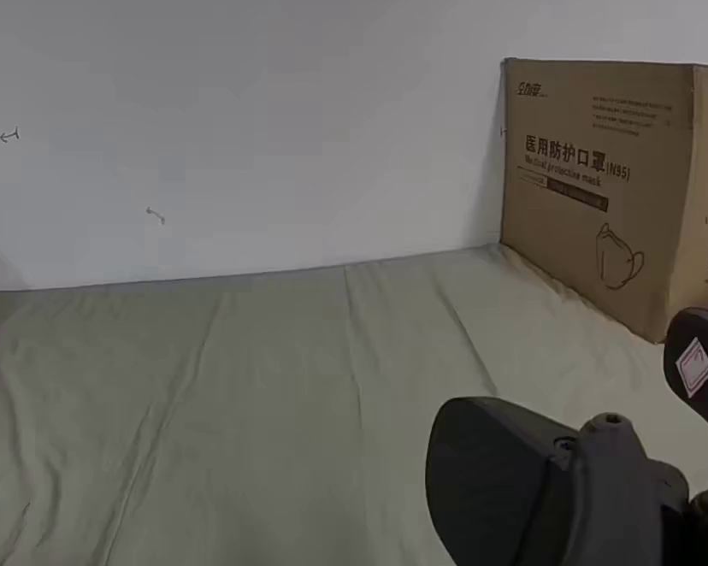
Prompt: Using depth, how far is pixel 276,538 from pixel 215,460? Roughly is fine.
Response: 15 cm.

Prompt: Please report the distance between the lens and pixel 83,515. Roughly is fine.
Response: 47 cm.

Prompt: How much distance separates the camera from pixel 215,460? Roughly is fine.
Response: 59 cm.

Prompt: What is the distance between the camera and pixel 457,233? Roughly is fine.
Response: 133 cm.

